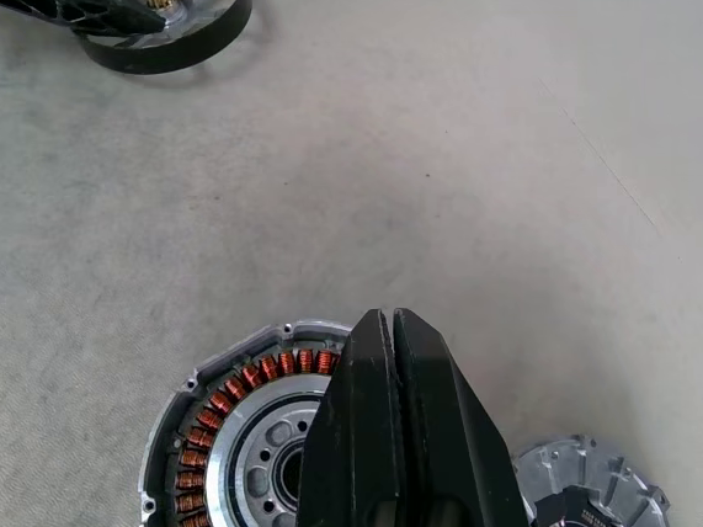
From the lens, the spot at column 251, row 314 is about 188 millimetres away.
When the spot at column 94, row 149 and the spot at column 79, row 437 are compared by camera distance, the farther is the spot at column 94, row 149.
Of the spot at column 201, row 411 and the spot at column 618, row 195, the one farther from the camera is the spot at column 618, row 195.
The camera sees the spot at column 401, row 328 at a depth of 88 millimetres.
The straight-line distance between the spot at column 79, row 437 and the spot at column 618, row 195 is 251 millimetres.
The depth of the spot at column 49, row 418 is 163 millimetres.
